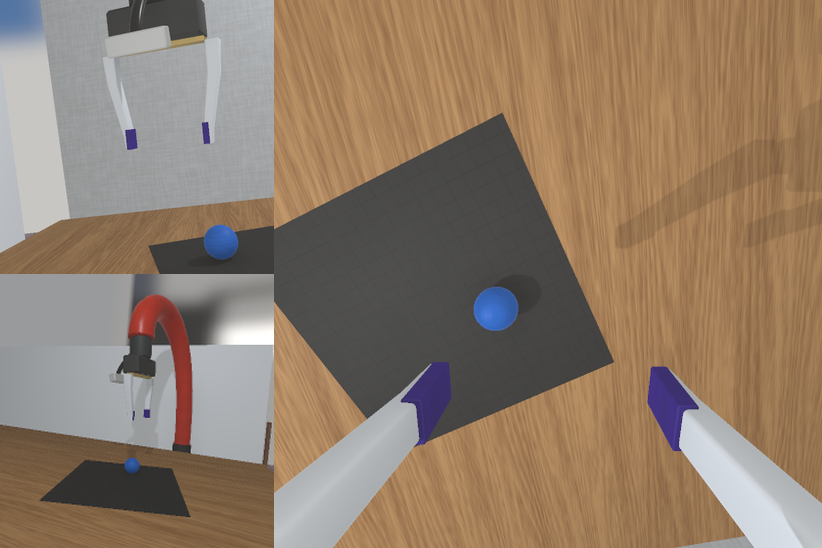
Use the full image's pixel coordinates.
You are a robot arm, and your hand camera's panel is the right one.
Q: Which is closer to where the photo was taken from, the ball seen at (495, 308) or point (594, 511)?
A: The ball seen at (495, 308).
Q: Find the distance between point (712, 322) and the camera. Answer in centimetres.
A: Approximately 28.6 centimetres.
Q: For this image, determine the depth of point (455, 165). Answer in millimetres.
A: Approximately 235 millimetres.
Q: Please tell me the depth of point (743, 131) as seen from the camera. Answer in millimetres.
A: Approximately 239 millimetres.
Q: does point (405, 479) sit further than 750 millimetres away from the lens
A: No.
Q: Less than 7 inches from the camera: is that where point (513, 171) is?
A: No.
